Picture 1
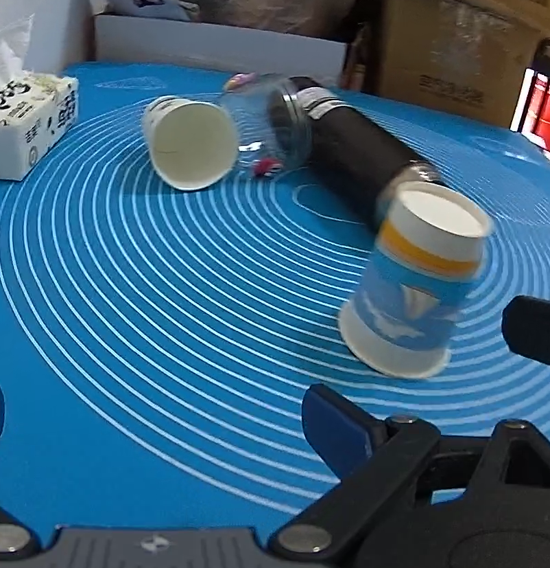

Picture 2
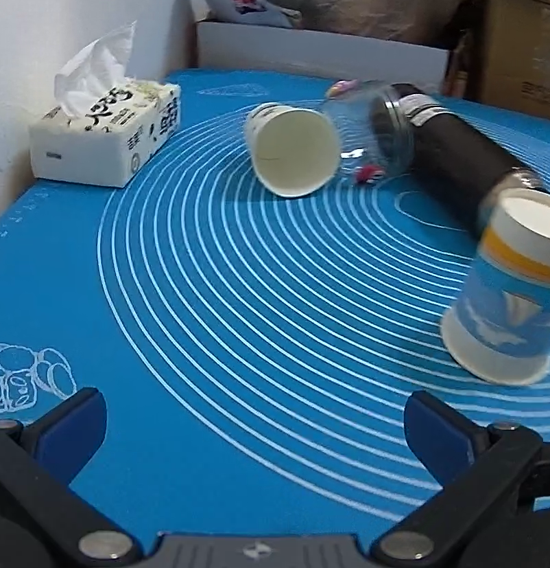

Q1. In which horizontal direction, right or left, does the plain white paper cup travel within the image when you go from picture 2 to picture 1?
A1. left

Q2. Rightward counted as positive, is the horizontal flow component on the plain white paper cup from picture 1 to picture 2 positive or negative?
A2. positive

